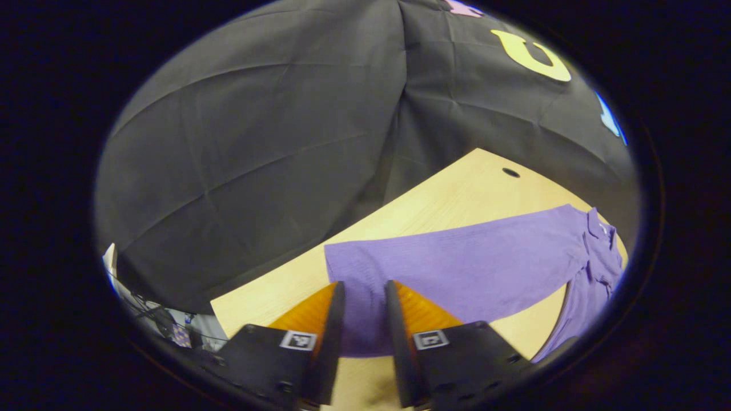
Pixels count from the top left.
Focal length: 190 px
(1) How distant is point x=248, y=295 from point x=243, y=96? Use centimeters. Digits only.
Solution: 63.4
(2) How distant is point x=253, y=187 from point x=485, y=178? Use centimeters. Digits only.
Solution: 70.5
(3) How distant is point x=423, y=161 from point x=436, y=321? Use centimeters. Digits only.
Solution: 91.5
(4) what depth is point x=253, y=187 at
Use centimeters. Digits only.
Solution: 56.1
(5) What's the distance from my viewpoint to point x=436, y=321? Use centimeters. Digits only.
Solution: 8.2
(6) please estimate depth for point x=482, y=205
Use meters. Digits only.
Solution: 0.261
